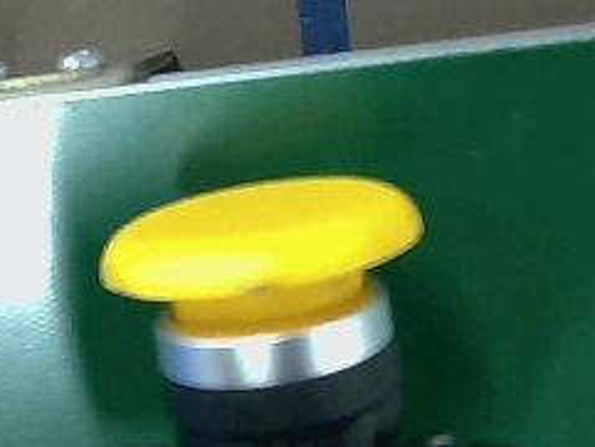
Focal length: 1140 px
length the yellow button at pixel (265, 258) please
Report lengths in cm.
4.1
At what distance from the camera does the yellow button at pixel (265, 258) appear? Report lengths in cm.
13.7
